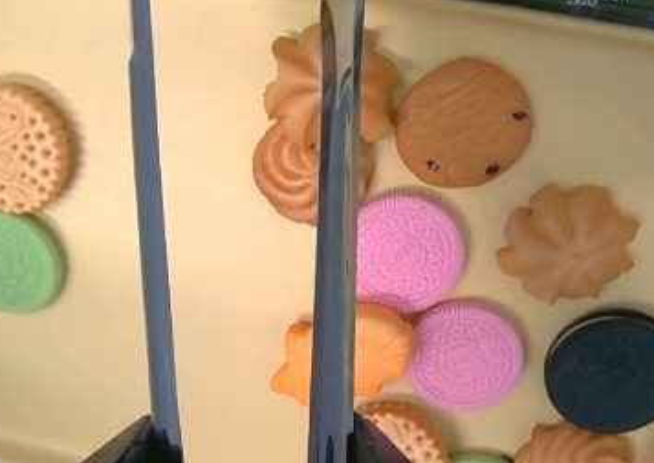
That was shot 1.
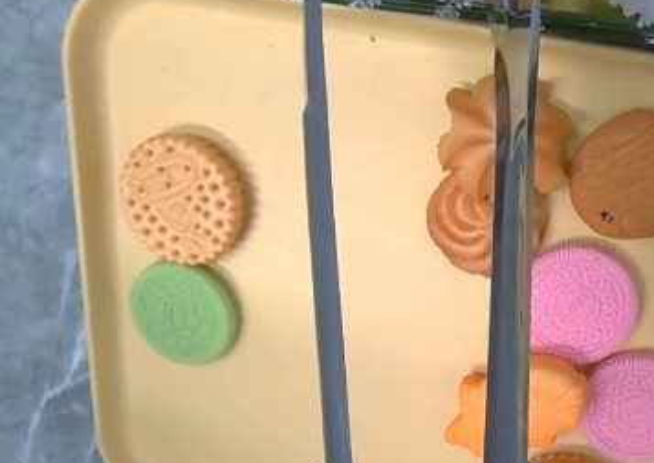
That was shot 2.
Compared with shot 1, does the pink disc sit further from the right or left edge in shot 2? Left
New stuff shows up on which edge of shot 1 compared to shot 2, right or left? Right
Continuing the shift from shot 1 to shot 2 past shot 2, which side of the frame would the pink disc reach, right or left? Right
